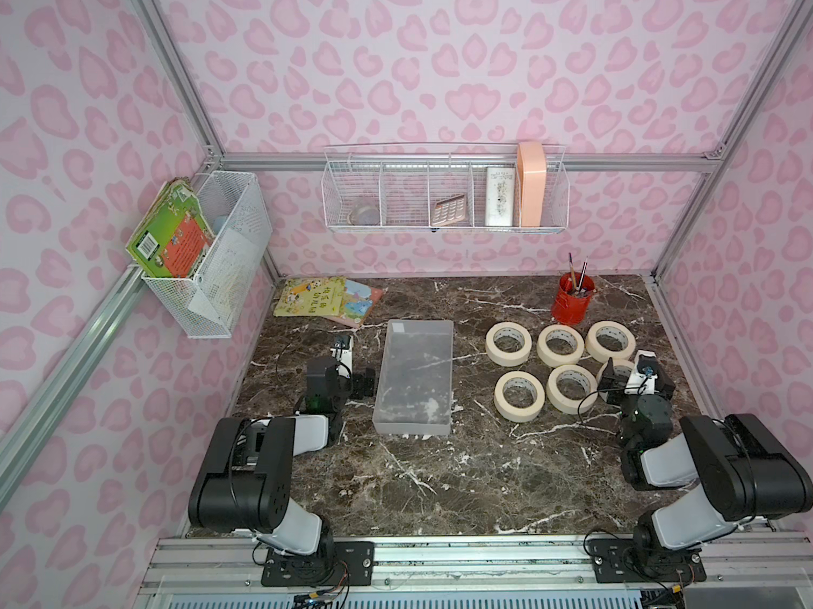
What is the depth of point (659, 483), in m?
0.655
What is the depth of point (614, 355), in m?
1.013
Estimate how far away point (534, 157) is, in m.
0.832
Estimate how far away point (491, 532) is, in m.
0.788
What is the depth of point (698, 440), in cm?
51.1
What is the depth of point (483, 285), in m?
1.213
